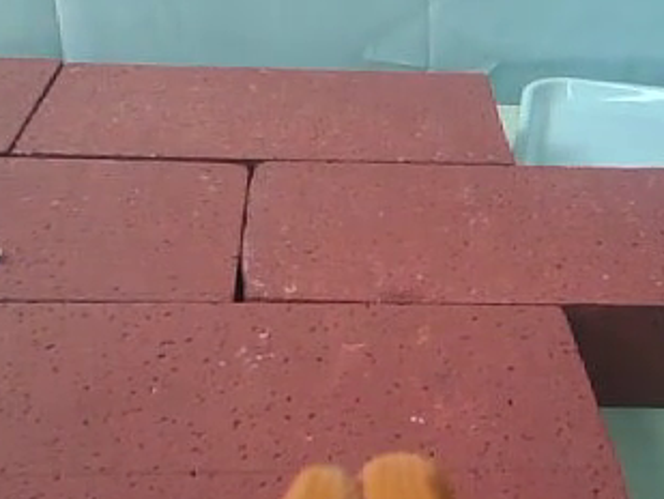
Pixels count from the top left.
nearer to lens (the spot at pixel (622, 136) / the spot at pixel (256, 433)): the spot at pixel (256, 433)
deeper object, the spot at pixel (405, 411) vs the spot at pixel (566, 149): the spot at pixel (566, 149)
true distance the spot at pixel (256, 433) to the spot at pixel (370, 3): 41 centimetres
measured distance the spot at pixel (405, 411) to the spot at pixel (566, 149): 32 centimetres
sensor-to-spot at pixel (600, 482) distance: 32 centimetres
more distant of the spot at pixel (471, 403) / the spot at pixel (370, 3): the spot at pixel (370, 3)
